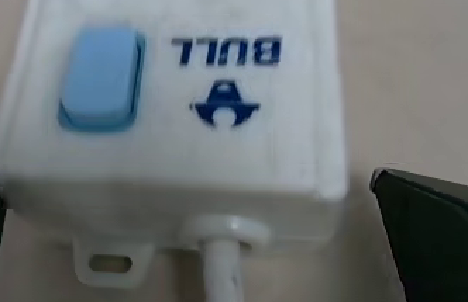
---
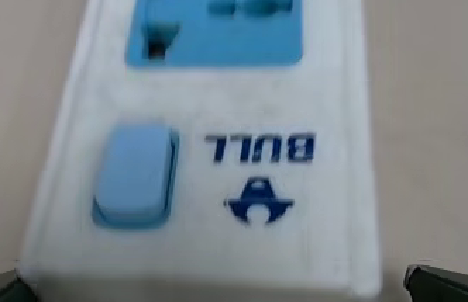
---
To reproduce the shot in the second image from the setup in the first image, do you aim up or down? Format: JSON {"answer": "up"}
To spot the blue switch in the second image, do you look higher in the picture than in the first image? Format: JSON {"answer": "no"}
